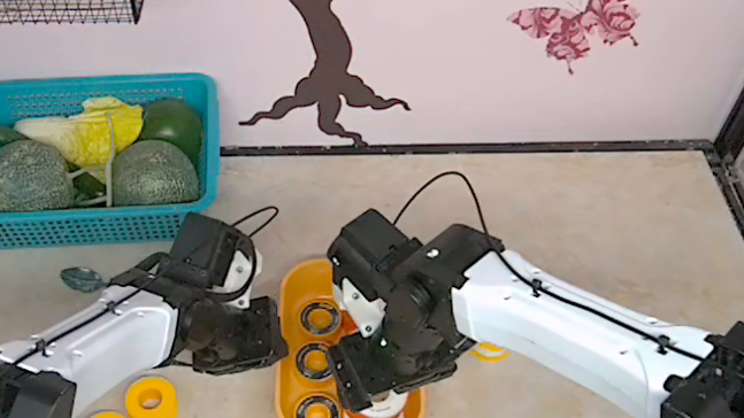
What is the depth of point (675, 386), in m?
0.509
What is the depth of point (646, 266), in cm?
111.3
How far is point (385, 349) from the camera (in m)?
0.766
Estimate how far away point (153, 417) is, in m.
0.950
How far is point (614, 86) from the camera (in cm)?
120.5
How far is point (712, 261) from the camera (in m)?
1.114
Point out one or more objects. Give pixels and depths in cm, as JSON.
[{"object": "yellow tape roll", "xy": [153, 404], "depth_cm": 95.9}, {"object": "yellow white cabbage toy", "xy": [89, 139], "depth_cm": 113.1}, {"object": "dark green avocado", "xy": [175, 120], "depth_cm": 115.8}]
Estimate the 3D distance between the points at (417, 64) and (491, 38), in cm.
10.7
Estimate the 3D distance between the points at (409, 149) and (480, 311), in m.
0.672
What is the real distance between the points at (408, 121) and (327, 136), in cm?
12.5
